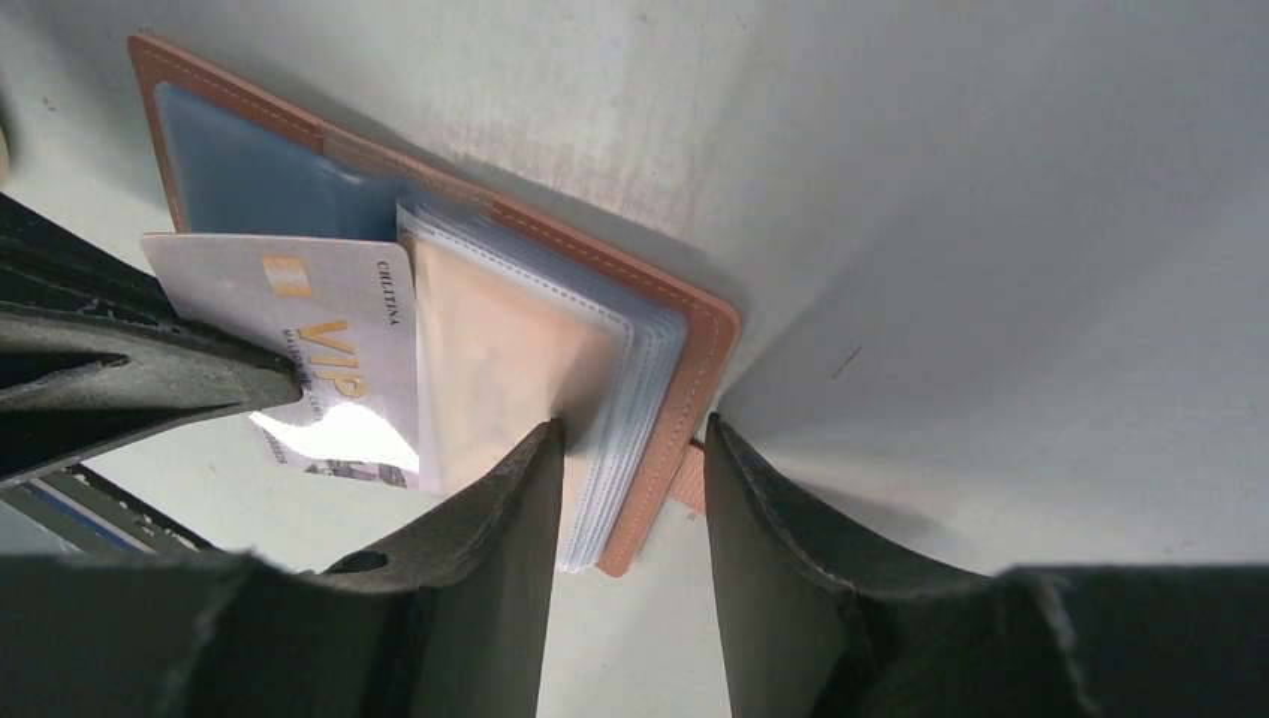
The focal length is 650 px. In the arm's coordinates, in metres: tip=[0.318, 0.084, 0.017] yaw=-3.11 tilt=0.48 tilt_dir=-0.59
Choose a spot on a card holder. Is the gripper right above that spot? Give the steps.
Card holder: at (267, 172)
Spot straight below the gripper: (633, 432)
Error right in the picture ≈ -0.091 m
Error up in the picture ≈ 0.049 m
Picture right, in the arm's axes = (cos(yaw), sin(yaw)) = (cos(-3.11), sin(-3.11)) = (-1.000, -0.032)
Picture up, in the arm's axes = (-sin(yaw), cos(yaw)) = (0.032, -1.000)
Move = error right × picture right + error up × picture up = -0.091 × (-1.000, -0.032) + 0.049 × (0.032, -1.000) = (0.093, -0.046) m
New position = tip + move = (0.318, 0.084) + (0.093, -0.046) = (0.411, 0.038) m
Length of the move = √(0.093² + (-0.046)²) = 0.104 m
Lined up (within 0.02 m)? 0.104 ≥ 0.02, so no
